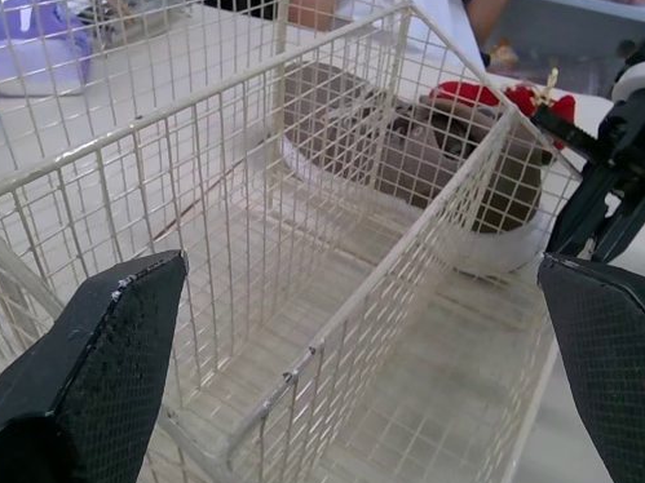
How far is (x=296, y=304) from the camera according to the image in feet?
1.122

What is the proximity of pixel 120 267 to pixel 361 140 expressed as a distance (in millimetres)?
294

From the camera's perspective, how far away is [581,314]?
0.281 feet

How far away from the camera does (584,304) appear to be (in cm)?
8.4

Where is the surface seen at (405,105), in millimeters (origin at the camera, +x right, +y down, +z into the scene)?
(58, -96, 356)

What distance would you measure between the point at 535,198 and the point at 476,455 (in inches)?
6.91

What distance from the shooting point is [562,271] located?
0.302ft

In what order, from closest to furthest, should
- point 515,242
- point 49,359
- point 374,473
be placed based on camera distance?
point 49,359
point 374,473
point 515,242

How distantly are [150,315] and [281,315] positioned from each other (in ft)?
0.834

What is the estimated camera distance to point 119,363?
0.069m

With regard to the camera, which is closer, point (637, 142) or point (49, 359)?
point (49, 359)

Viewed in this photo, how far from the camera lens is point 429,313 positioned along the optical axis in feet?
1.146

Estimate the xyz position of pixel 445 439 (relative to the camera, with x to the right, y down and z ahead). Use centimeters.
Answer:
(6.7, 10.9, 28.0)

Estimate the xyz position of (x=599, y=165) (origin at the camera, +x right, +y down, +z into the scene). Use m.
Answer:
(0.132, -0.036, 0.242)

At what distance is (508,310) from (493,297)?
1.4 centimetres

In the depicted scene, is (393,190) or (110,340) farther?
(393,190)

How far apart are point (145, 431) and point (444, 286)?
31.1 cm

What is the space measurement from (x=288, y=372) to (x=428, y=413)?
195mm

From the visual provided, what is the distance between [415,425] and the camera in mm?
285

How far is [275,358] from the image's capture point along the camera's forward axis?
0.310 meters

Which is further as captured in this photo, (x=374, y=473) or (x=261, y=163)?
(x=261, y=163)

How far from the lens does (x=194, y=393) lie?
0.284m

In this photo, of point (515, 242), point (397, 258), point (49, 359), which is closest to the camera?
point (49, 359)
